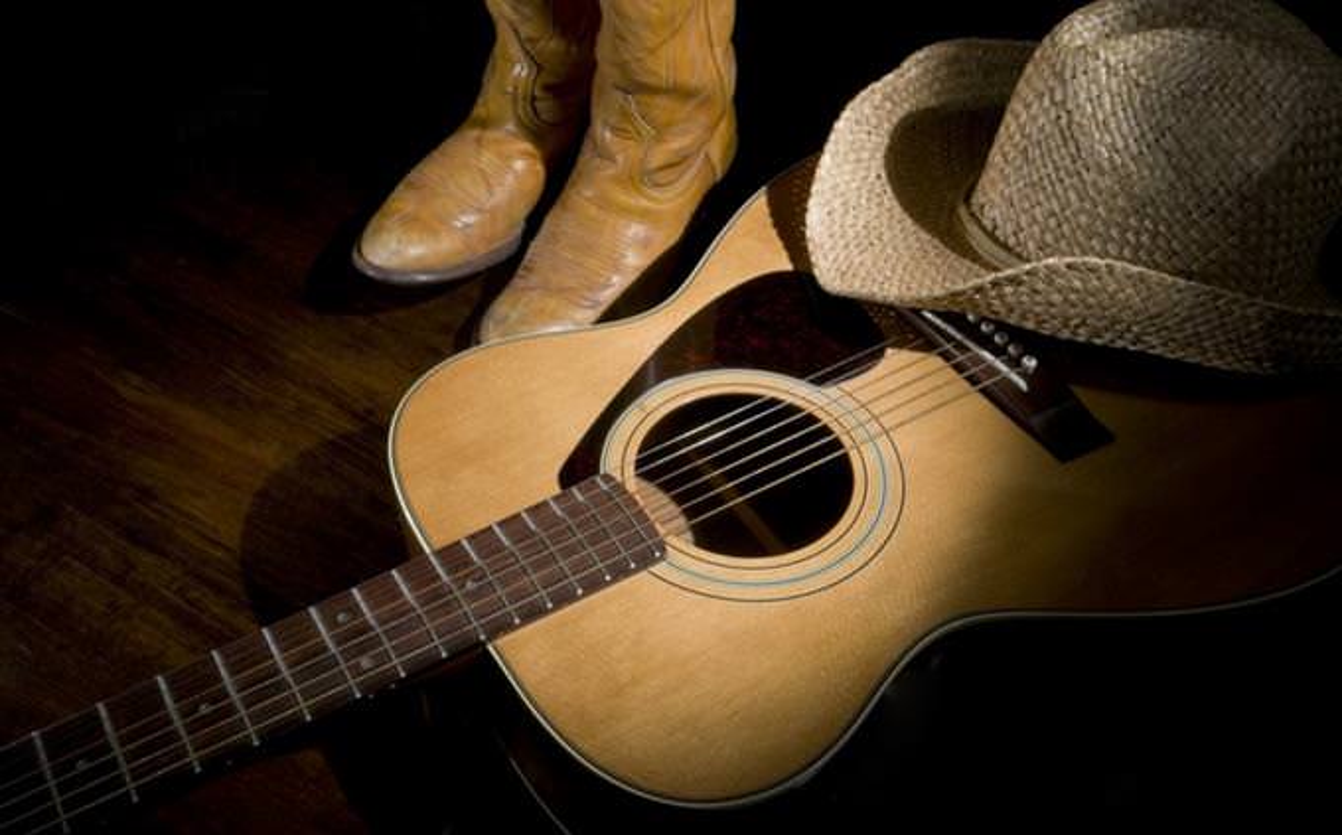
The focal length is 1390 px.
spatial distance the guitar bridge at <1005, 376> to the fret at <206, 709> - 41 centimeters
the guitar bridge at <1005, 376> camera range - 71 centimeters
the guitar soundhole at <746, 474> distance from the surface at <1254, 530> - 24 centimeters
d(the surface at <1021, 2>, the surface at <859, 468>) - 43 centimeters
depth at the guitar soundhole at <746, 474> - 68 centimeters
